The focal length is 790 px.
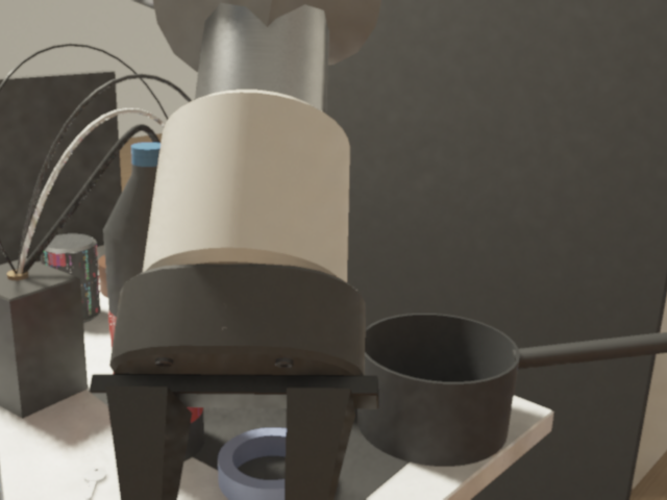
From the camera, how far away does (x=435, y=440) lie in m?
0.783

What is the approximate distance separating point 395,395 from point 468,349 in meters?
0.165

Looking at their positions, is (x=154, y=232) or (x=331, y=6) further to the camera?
(x=331, y=6)

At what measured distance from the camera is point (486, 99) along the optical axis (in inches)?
47.50

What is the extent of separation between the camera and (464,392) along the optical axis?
76.5cm

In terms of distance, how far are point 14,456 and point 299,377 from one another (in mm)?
659

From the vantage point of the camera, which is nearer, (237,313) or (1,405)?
(237,313)

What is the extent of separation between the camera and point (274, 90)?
26.0 cm

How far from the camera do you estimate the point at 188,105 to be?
0.833 ft

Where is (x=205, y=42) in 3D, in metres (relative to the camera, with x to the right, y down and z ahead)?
(-0.045, -0.074, 0.281)

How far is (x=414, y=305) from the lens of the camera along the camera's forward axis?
1.392 m

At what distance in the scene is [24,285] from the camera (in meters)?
0.846

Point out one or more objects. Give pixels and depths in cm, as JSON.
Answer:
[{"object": "pot", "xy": [462, 408], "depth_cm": 77.1}, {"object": "key", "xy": [93, 479], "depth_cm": 75.2}]

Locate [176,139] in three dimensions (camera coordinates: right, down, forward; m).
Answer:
(-0.050, -0.035, 0.251)

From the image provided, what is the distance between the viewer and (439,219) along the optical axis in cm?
131.5

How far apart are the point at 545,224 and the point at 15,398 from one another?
0.768 meters

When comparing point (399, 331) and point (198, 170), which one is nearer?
point (198, 170)

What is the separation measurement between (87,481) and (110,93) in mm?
780
